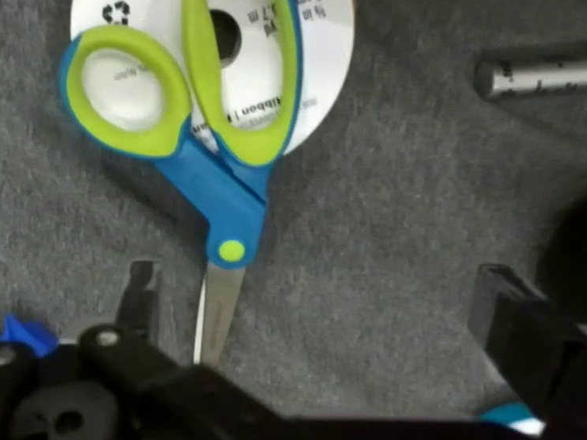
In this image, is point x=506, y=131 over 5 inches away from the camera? Yes.
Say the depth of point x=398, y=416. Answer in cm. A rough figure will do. 30
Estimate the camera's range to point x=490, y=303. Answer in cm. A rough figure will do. 16
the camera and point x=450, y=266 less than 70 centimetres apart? Yes.
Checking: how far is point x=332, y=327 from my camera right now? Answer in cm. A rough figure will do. 28
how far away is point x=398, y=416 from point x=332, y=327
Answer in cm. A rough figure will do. 6
